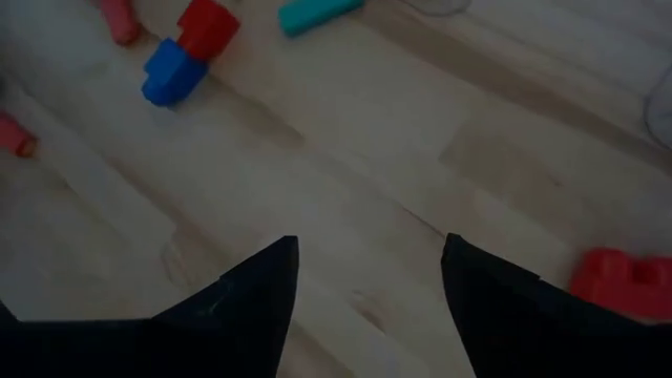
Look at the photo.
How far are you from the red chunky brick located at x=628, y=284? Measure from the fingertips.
8.2 in.
